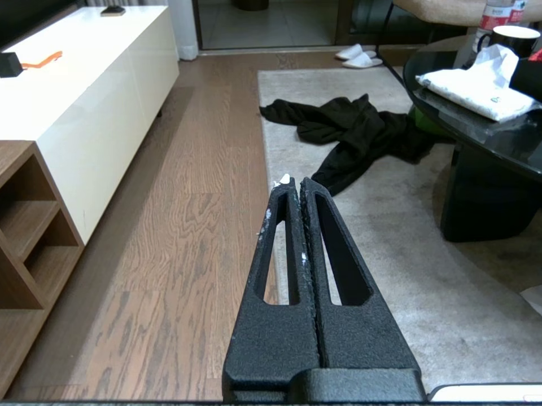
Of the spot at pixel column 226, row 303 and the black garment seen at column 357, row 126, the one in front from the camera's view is the spot at pixel column 226, row 303.
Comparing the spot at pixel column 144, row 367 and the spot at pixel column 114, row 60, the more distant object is the spot at pixel column 114, row 60.
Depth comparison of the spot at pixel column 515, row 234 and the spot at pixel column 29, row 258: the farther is the spot at pixel column 515, row 234.
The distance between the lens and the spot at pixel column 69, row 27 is 130.8 cm.
